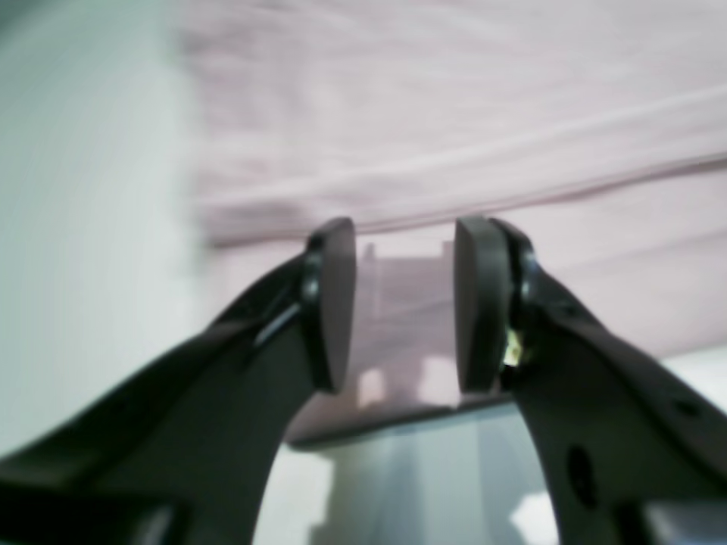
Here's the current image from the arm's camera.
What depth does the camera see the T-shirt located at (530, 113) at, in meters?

0.178 meters

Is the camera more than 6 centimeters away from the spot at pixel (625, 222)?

Yes

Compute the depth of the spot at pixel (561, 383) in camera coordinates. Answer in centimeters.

7.5 centimeters

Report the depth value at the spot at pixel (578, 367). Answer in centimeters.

6.9 centimeters

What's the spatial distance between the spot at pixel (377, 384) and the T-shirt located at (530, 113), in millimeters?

138 millimeters

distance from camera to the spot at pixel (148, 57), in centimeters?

31.1 centimeters

